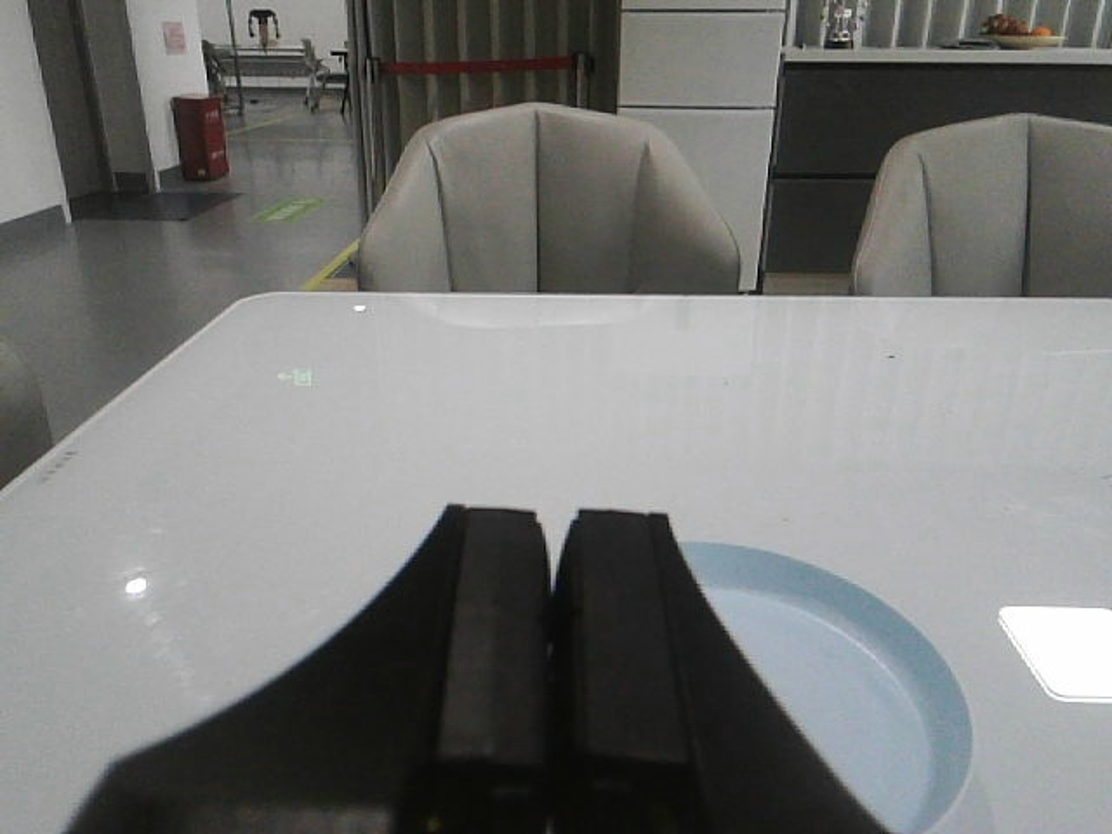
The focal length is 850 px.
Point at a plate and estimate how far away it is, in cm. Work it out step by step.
Pixel: (853, 678)
Endpoints: (762, 550), (956, 802)
Size in pixels = √((956 − 762)² + (802 − 550)²) = 318 px
Real size ≈ 13.6 cm
Depth = focal length × real size ÷ size in pixels = 850 × 13.6 ÷ 318 = 36.4 cm
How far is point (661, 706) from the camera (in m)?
0.077
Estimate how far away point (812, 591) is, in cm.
41.1
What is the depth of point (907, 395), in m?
0.653
